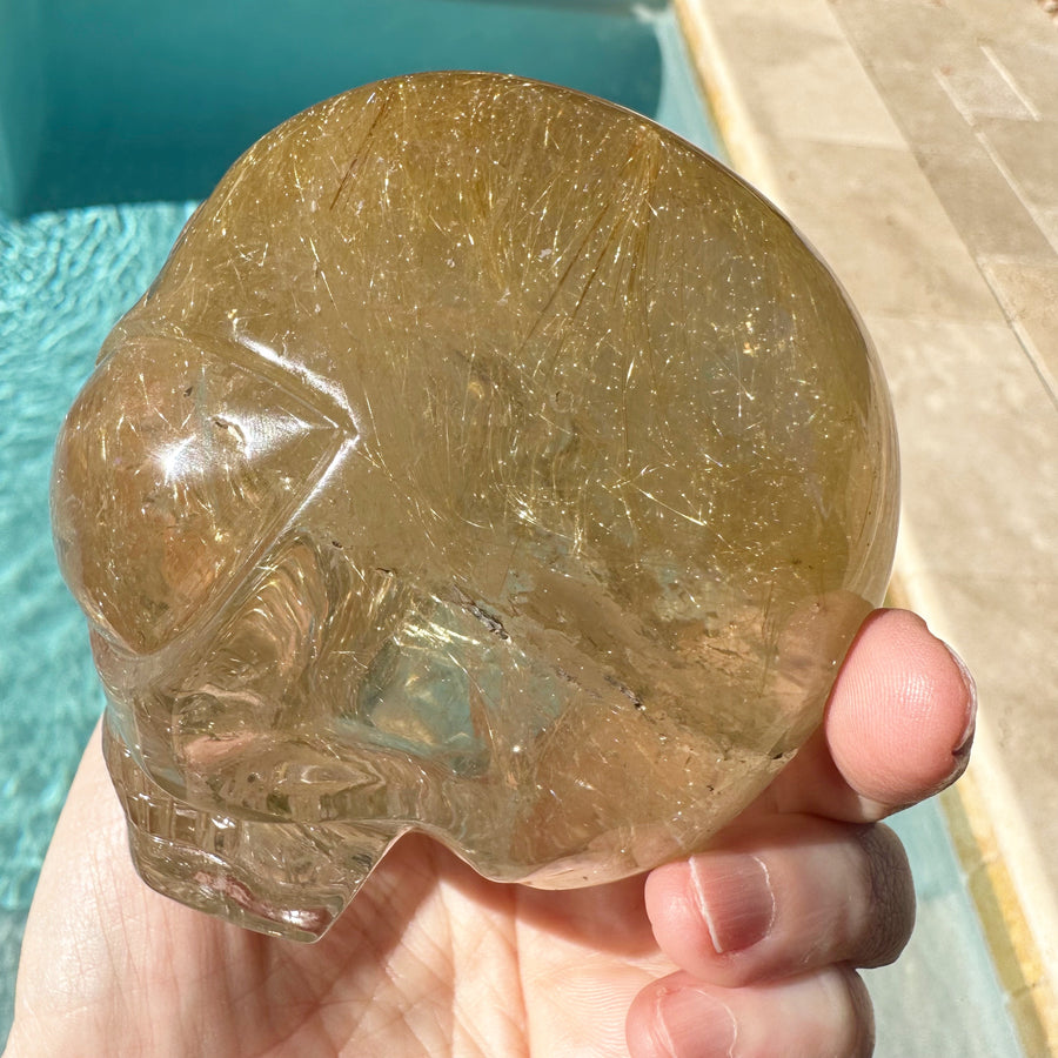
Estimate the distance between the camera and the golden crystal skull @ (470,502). Somewhere near 159 mm.
